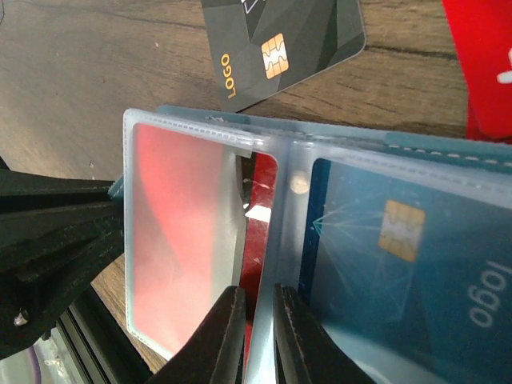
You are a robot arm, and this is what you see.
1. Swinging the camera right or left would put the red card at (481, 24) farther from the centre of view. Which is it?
left
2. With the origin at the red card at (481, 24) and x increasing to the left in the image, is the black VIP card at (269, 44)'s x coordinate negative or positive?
positive
